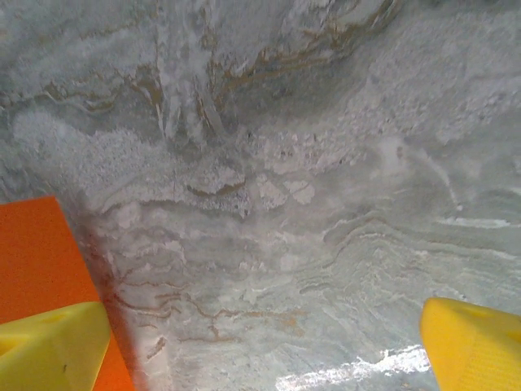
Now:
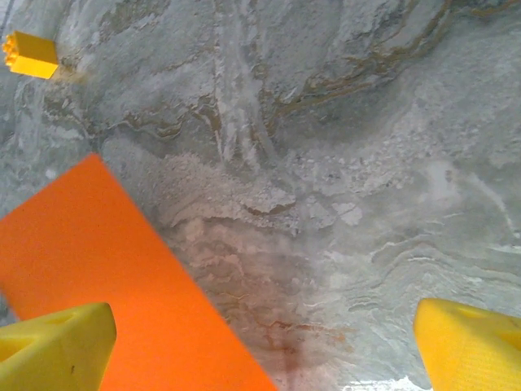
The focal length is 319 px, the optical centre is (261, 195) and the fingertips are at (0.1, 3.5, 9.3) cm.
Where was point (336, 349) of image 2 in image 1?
[286, 334]
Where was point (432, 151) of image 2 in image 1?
[384, 128]
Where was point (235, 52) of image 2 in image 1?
[181, 19]
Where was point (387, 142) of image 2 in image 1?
[342, 119]
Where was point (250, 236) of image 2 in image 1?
[194, 220]
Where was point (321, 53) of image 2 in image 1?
[276, 25]
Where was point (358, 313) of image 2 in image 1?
[309, 294]
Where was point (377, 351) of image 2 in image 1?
[327, 332]
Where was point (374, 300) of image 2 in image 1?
[326, 279]
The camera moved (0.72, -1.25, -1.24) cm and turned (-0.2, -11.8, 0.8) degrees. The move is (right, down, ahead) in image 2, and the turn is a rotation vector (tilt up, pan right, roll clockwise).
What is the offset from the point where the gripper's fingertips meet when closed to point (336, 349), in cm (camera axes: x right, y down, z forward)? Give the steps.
Same point in image 1: (286, 334)
Lens distortion: small
Without the rotation = (286, 334) rotated by (0.2, 11.8, -0.8) degrees = (356, 337)
Parallax in x = 356 − 336 = 20 px
Pixels from centre = 356 − 261 = 95 px
Depth = (focal length × move right − pixels from centre × move ahead) ÷ parallax = (319 × 0.72 − 95 × (-1.24)) ÷ 20 = (229.68 − (-117.8)) ÷ 20 = 347.48 ÷ 20 = 17.4 cm
Right of the camera = (x − centre x) × depth ÷ focal length = (336 − 261) × 17.4 ÷ 319 = 4.1 cm
Down from the camera = (y − centre y) × depth ÷ focal length = (349 − 195) × 17.4 ÷ 319 = 8.4 cm
From the fingertips = (right, down, depth) − fingertips = (4.1, 8.4, 17.4) − (0.1, 3.5, 9.3) = (4.0, 4.9, 8.1) cm
Between the fingers? no
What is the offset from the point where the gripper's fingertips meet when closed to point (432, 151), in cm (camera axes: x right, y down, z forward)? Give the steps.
Same point in image 1: (384, 128)
Lens distortion: small
Without the rotation = (384, 128) rotated by (0.2, 11.8, -0.8) degrees = (466, 117)
Parallax in x = 466 − 432 = 34 px
Pixels from centre = 466 − 261 = 205 px
Depth = (focal length × move right − pixels from centre × move ahead) ÷ parallax = (319 × 0.72 − 205 × (-1.24)) ÷ 34 = (229.68 − (-254.2)) ÷ 34 = 483.88 ÷ 34 = 14.2 cm
Right of the camera = (x − centre x) × depth ÷ focal length = (432 − 261) × 14.2 ÷ 319 = 7.6 cm
Down from the camera = (y − centre y) × depth ÷ focal length = (151 − 195) × 14.2 ÷ 319 = -2.0 cm
From the fingertips = (right, down, depth) − fingertips = (7.6, -2.0, 14.2) − (0.1, 3.5, 9.3) = (7.5, -5.5, 4.9) cm
Between the fingers? no
